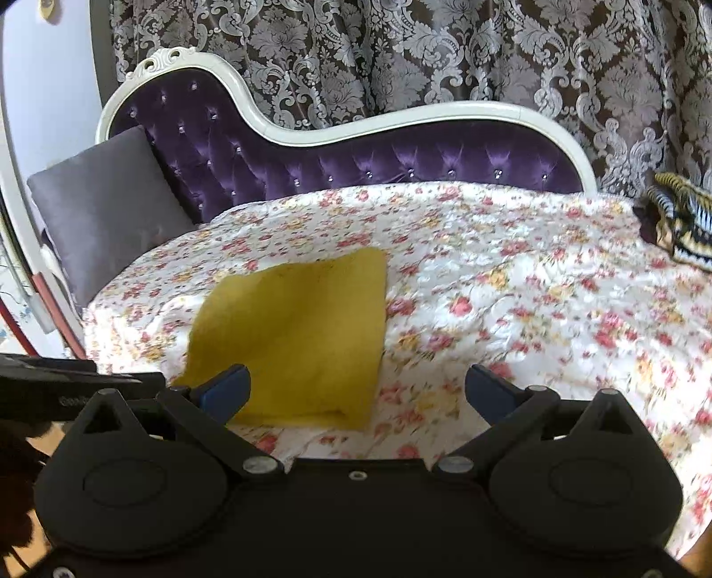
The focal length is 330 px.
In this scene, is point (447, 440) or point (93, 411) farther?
point (447, 440)

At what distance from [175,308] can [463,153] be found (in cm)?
58.0

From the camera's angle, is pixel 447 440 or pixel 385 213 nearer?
pixel 447 440

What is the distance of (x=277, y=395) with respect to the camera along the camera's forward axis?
25.8 cm

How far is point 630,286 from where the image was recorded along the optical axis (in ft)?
1.014

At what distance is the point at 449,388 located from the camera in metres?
0.233

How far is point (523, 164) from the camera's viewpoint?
1.840ft

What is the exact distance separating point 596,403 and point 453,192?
57.5 cm

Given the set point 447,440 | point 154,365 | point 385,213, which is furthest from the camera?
point 385,213

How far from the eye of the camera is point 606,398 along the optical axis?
0.071 m

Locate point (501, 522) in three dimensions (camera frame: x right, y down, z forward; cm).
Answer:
(2.3, 3.7, 4.0)

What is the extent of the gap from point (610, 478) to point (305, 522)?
0.184ft

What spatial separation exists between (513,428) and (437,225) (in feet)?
1.477

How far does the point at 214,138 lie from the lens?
745 mm

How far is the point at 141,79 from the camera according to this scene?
653mm

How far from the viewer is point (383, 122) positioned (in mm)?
654

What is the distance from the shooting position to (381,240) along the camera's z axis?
1.615 feet

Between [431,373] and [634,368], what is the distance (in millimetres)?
199

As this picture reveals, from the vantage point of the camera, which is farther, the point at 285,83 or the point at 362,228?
the point at 285,83

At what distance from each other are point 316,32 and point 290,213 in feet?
1.418

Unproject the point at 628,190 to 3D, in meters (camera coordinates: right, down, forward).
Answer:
(0.585, -0.222, 0.520)

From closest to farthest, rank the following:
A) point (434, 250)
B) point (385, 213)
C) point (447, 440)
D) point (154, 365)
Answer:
point (447, 440), point (154, 365), point (434, 250), point (385, 213)

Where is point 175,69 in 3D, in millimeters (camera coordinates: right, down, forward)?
(-521, -632, 673)
